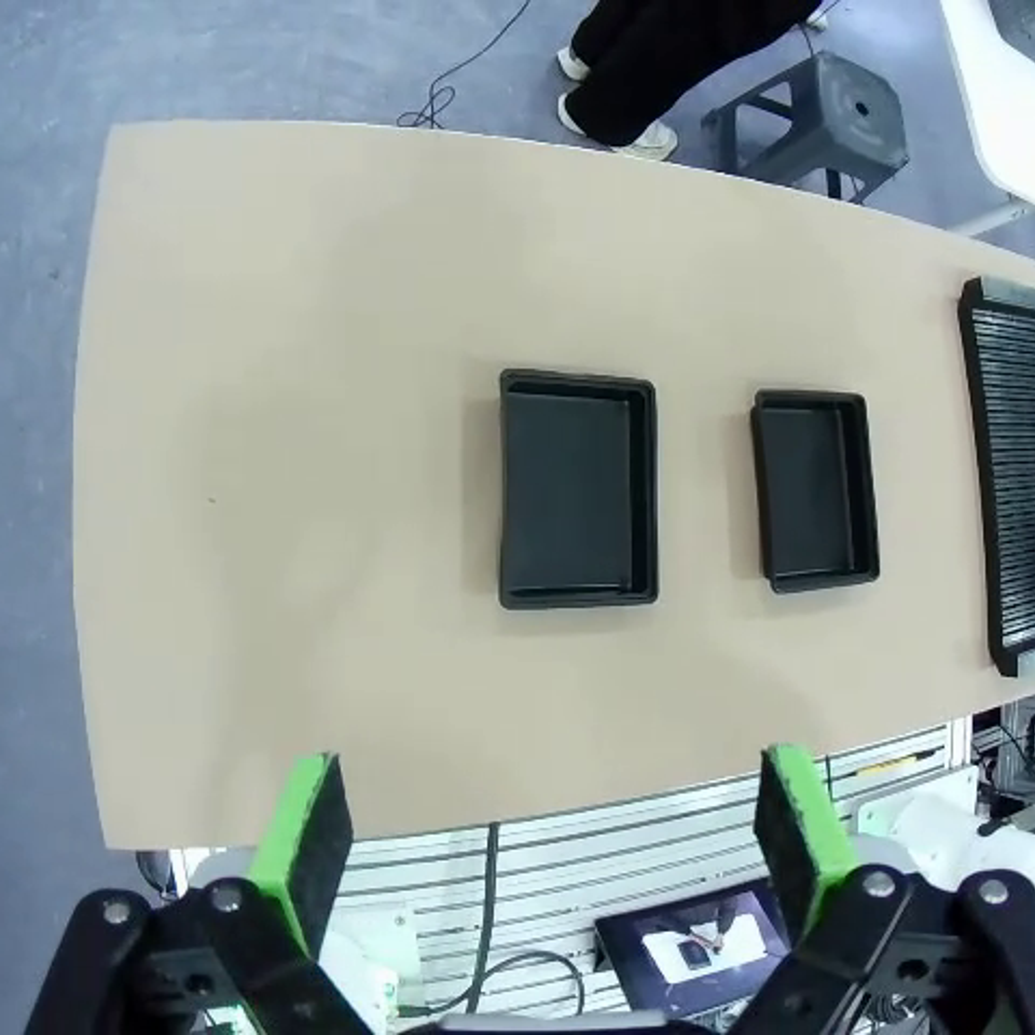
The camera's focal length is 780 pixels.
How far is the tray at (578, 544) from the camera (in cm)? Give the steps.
Real size ≈ 12.8 cm
Edge pixels: (505, 489), (654, 489)
Size in pixels = 654 − 505 = 149 px
Depth = focal length × real size ÷ size in pixels = 780 × 12.8 ÷ 149 = 67.0 cm
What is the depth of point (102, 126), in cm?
125.2
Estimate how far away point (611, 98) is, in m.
1.461
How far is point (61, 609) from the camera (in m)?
1.239
